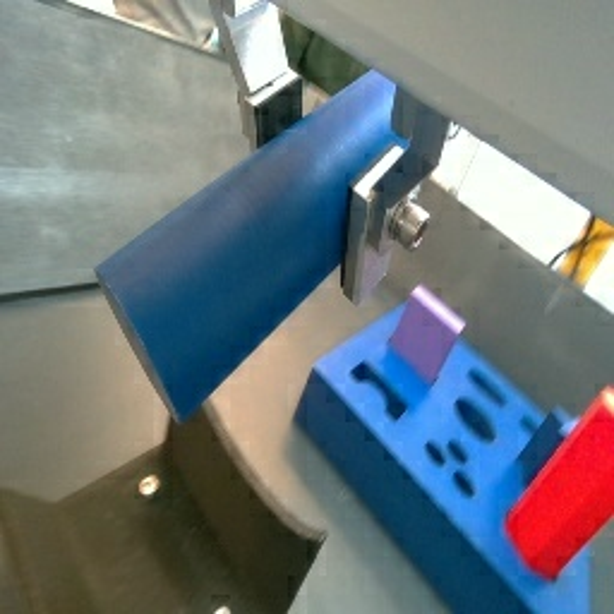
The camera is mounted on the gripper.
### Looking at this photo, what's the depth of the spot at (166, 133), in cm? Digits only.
41.9

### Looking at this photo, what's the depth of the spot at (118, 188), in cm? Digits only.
37.0

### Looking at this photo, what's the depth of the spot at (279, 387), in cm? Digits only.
35.9

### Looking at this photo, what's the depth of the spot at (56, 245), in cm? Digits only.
32.3

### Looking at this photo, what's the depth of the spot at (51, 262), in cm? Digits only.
31.9

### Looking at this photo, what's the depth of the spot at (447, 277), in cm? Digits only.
55.0

